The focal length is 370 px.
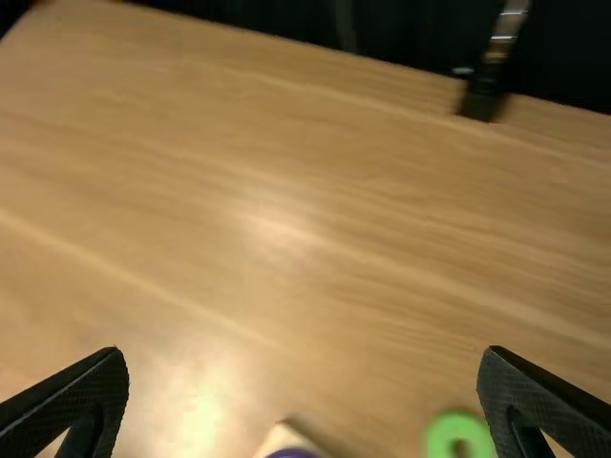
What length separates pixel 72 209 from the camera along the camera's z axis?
16.86 inches

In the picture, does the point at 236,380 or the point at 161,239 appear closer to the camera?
the point at 236,380

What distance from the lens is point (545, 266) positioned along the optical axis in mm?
336

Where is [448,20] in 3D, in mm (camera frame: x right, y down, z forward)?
(160, -227, 395)

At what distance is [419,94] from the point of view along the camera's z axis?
0.419 meters

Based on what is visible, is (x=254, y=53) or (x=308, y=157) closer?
(x=308, y=157)

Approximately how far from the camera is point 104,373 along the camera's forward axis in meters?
0.086

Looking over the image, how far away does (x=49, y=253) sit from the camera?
16.20 inches

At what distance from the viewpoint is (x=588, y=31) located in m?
0.352

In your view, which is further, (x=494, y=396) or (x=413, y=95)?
(x=413, y=95)

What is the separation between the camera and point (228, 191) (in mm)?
408

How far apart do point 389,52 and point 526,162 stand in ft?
0.670

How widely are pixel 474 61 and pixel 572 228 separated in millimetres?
206

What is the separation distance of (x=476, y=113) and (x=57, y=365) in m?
0.503

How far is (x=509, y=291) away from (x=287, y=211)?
223mm

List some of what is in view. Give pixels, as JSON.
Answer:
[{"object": "light green ring", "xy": [438, 442]}]

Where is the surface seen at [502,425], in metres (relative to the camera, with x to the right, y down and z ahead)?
(0.046, 0.044, 0.083)

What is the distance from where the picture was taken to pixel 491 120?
39.4cm
